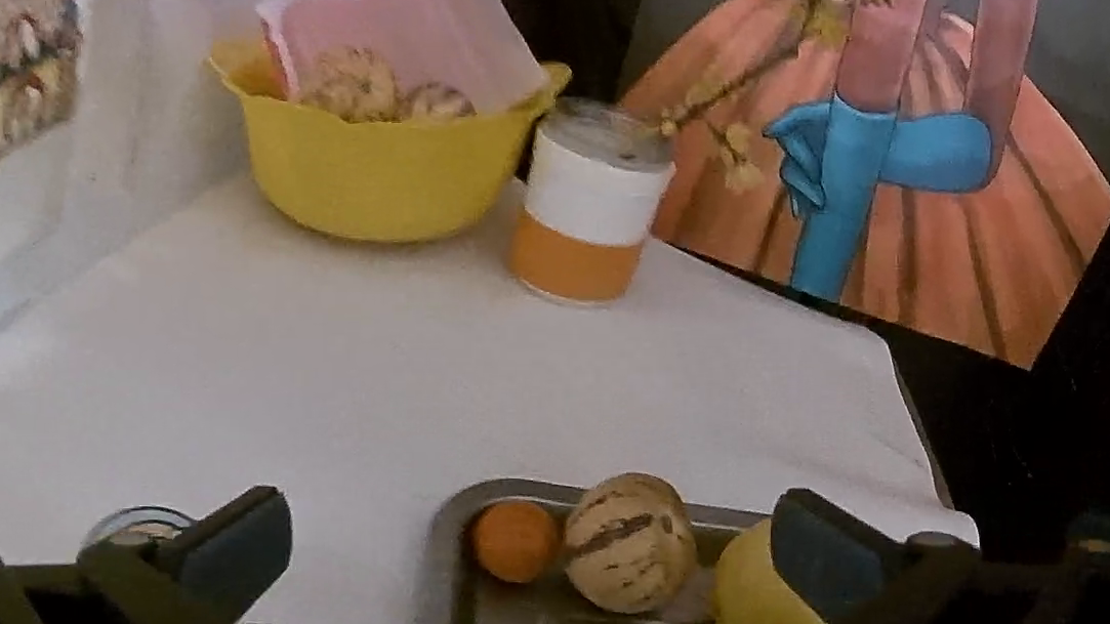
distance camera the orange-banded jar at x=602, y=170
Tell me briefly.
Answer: The orange-banded jar at x=602, y=170 has a depth from the camera of 40.9 cm.
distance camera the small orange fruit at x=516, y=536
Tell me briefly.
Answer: The small orange fruit at x=516, y=536 has a depth from the camera of 25.5 cm.
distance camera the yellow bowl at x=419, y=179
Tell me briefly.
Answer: The yellow bowl at x=419, y=179 has a depth from the camera of 40.5 cm.
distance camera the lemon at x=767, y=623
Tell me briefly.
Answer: The lemon at x=767, y=623 has a depth from the camera of 23.1 cm.
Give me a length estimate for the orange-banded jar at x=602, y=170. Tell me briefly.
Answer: At full length, the orange-banded jar at x=602, y=170 measures close to 11.7 cm.
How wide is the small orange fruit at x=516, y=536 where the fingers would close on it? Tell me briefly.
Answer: Side to side, the width of the small orange fruit at x=516, y=536 is about 3.0 cm.
